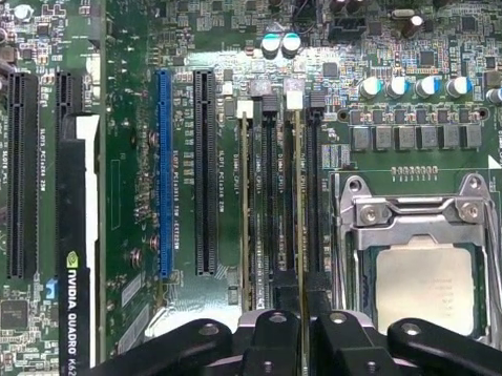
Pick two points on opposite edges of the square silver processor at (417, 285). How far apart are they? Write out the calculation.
Actual size ≈ 4.3 cm
Opposite edges: (376, 285), (474, 285)
Apparent size = 474 - 376 = 98 px
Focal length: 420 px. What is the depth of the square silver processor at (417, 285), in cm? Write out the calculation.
Depth = focal length * actual size / apparent size = 420 * 4.3 / 98 = 18.4 cm
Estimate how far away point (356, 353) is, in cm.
9.4
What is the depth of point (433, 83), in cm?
18.5
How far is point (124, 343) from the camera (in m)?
0.131
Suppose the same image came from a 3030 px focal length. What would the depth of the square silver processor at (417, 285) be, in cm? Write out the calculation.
Depth = focal length * actual size / apparent size = 3030 * 4.3 / 98 = 132.9 cm
